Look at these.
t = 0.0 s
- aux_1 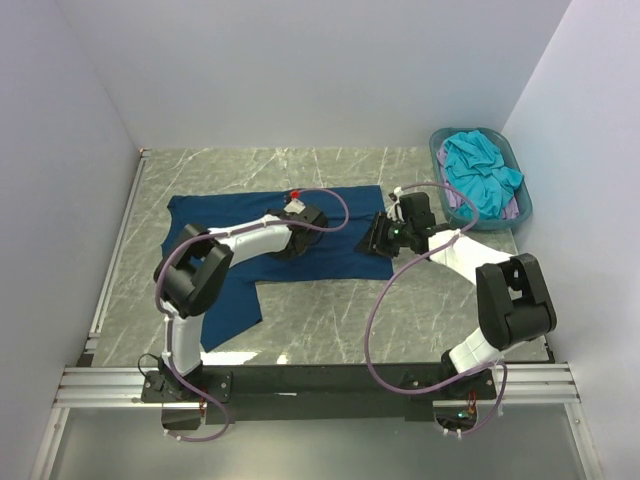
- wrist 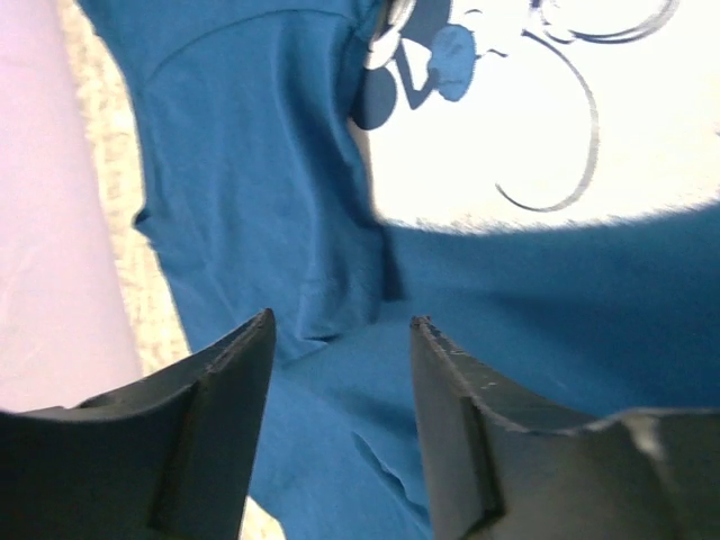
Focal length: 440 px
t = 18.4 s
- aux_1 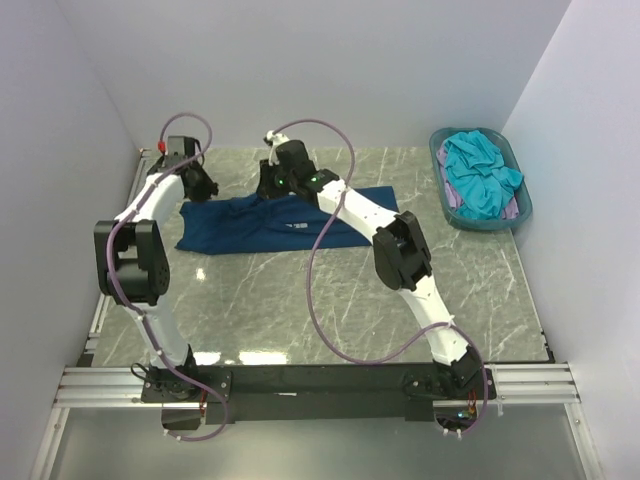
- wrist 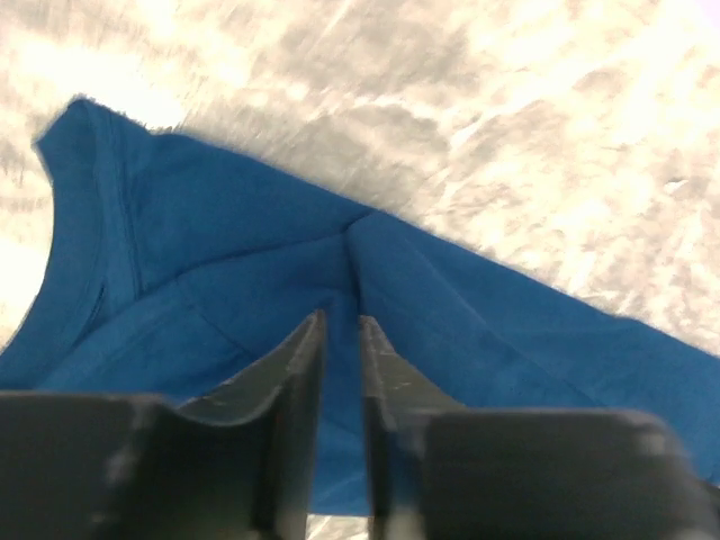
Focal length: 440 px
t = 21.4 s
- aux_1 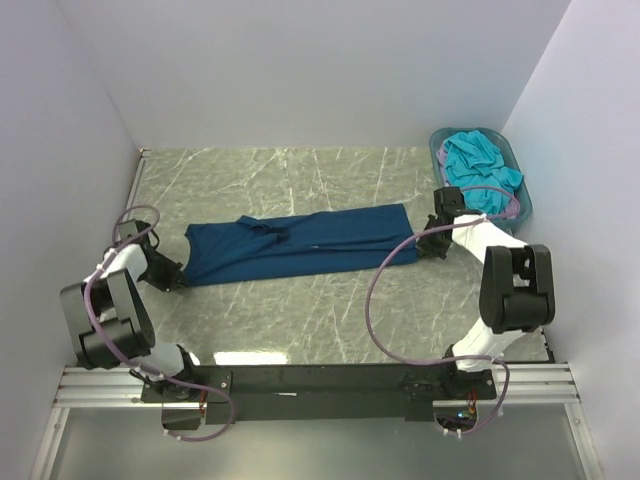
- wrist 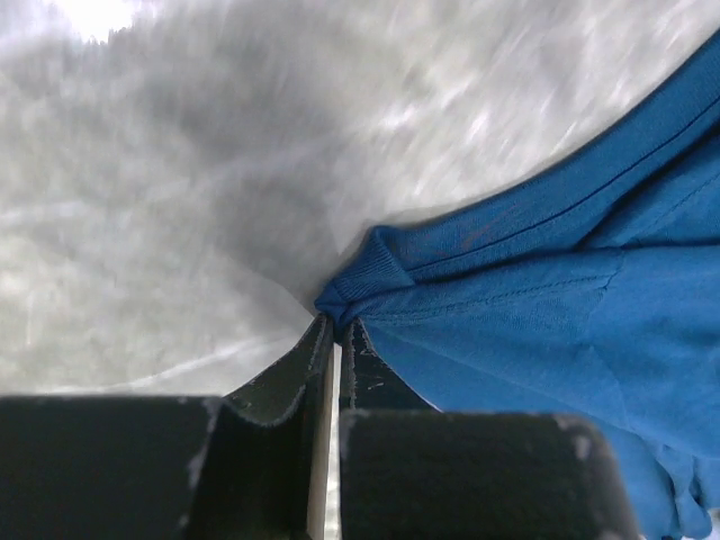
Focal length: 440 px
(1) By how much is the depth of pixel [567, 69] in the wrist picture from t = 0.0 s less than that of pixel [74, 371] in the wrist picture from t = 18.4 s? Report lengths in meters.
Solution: 0.084
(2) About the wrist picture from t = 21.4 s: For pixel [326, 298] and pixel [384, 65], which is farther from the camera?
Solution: pixel [326, 298]
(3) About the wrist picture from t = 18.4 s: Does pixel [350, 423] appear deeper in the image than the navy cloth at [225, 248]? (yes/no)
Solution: yes
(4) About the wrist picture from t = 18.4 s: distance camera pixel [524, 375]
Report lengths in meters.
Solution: 0.299
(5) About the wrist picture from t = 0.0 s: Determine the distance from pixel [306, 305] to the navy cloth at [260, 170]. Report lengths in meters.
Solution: 0.080
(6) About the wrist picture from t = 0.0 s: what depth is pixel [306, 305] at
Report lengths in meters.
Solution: 0.218
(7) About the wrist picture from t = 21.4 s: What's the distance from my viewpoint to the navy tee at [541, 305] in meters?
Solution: 0.158
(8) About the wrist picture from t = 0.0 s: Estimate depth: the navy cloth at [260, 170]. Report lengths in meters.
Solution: 0.239
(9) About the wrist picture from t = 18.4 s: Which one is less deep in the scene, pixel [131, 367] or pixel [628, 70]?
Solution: pixel [131, 367]
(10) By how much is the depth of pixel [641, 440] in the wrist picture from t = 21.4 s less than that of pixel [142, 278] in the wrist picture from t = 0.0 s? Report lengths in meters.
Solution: 0.183
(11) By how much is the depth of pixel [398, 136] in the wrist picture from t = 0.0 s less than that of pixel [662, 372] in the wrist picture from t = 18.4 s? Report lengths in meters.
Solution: 0.180
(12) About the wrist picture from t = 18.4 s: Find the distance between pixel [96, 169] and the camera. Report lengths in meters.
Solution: 0.193
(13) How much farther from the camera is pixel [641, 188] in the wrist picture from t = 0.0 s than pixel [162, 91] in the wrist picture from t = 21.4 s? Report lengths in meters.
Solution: 0.028
